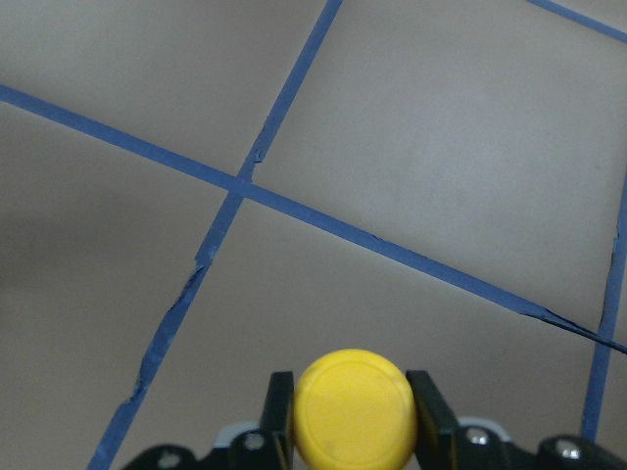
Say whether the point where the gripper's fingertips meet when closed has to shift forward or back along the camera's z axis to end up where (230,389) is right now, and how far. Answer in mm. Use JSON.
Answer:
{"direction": "forward", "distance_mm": 82}

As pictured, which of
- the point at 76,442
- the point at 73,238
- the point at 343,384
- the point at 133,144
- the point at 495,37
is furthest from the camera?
the point at 495,37

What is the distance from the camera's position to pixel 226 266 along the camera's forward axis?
262 mm

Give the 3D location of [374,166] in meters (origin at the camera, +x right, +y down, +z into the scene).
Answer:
(0.038, -0.044, 0.292)

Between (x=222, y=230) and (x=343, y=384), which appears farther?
(x=222, y=230)

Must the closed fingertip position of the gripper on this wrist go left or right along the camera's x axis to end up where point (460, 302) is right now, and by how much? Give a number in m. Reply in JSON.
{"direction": "right", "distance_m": 0.075}

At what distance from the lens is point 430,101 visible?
0.312 metres

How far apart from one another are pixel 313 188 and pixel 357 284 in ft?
0.213

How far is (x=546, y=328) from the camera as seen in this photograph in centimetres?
27.2

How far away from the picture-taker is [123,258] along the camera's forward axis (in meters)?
0.256

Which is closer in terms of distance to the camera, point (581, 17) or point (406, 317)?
point (406, 317)

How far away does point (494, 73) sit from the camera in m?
0.325

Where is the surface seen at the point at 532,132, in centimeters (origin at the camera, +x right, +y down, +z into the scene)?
(14.9, -7.1, 31.4)

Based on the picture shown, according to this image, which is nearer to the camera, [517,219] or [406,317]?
[406,317]

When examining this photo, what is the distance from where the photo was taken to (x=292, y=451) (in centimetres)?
13.2

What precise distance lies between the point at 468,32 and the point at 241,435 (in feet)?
1.065

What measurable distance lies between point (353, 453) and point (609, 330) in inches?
8.78

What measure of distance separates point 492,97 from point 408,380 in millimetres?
239

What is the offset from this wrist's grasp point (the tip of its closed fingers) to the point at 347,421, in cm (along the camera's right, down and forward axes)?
(-0.2, -0.3, -2.6)

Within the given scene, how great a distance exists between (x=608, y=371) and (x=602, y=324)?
1.09 inches

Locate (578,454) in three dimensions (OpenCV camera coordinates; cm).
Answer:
(5.9, 4.9, 10.1)

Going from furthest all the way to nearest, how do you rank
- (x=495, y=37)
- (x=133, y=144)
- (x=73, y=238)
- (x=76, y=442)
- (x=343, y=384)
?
(x=495, y=37), (x=133, y=144), (x=73, y=238), (x=76, y=442), (x=343, y=384)

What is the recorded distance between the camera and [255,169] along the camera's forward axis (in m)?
0.282

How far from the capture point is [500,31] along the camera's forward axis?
1.109ft

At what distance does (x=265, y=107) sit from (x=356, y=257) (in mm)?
114

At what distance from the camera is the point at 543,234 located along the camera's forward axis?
0.291 meters

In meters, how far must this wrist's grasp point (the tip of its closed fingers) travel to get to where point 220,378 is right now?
0.106
